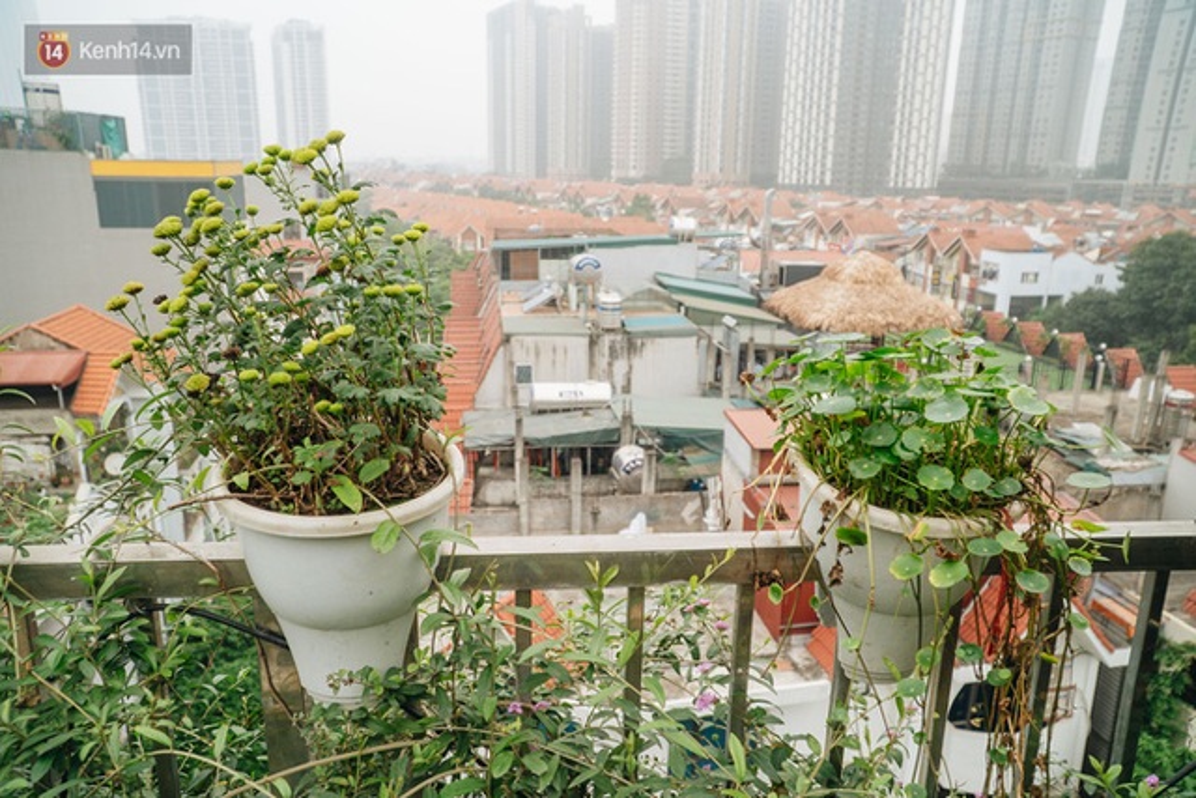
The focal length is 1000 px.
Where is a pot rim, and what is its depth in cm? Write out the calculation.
Location: (342, 520)
Edges: (232, 524), (456, 490)
Apparent size = sqrt((456 - 232)^2 + (524 - 490)^2) = 227 px
Physical size ≈ 21.9 cm
Distance from the camera = focal length * physical size / apparent size = 1000 * 21.9 / 227 = 96.5 cm
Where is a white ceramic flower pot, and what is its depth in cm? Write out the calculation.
Location: (342, 582)
Edges: (286, 640), (462, 456)
Apparent size = sqrt((462 - 286)^2 + (640 - 456)^2) = 255 px
Physical size ≈ 25.0 cm
Distance from the camera = focal length * physical size / apparent size = 1000 * 25.0 / 255 = 98.0 cm
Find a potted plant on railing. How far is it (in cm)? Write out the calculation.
Location: (311, 400)
Edges: (266, 148), (355, 692)
Apparent size = sqrt((355 - 266)^2 + (692 - 148)^2) = 551 px
Physical size ≈ 54.7 cm
Distance from the camera = focal length * physical size / apparent size = 1000 * 54.7 / 551 = 99.3 cm
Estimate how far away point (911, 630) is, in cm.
103.9
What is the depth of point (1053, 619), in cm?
108.7
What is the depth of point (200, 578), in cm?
106.4
